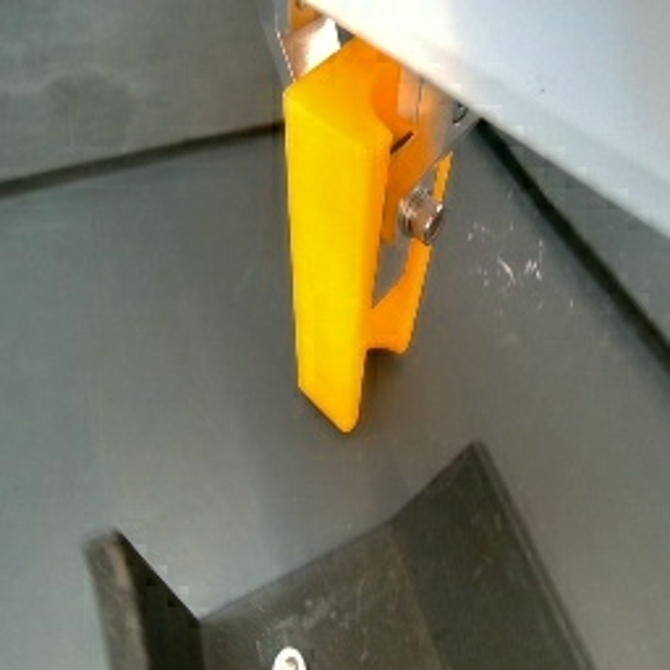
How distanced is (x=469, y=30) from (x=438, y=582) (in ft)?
0.394

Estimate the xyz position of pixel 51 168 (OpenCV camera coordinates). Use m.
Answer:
(-0.164, -0.075, 0.240)

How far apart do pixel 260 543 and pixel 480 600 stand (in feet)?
0.254

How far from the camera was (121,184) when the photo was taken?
0.250m

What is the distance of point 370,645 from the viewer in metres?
0.132

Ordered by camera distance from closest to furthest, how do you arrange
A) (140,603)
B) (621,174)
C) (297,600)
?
(621,174)
(140,603)
(297,600)

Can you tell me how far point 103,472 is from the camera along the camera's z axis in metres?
0.164

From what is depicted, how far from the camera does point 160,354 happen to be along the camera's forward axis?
0.192 m

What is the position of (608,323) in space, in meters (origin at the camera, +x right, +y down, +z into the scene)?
(0.143, -0.006, 0.207)

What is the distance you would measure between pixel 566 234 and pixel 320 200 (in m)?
0.184

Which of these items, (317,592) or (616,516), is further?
(616,516)

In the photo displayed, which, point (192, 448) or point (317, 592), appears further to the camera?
point (192, 448)

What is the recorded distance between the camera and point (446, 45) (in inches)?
2.76

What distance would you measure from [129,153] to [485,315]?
22.0cm

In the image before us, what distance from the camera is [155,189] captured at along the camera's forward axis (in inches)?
9.76

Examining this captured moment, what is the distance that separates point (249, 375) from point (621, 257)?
19.1 cm

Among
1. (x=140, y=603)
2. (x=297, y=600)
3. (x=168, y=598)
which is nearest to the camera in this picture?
(x=140, y=603)

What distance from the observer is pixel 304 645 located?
132 millimetres

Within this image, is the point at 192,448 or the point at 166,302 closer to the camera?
the point at 192,448

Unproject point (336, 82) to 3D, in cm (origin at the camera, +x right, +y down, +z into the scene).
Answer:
(0.2, -4.9, 10.4)

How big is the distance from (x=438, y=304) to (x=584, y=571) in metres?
0.105

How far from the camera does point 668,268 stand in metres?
0.193

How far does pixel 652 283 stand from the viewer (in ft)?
0.640
